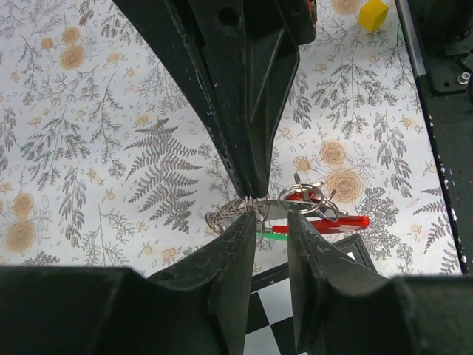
> How far does the black-and-white chessboard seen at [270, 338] sit from the gripper fingertips?
about 220 millimetres
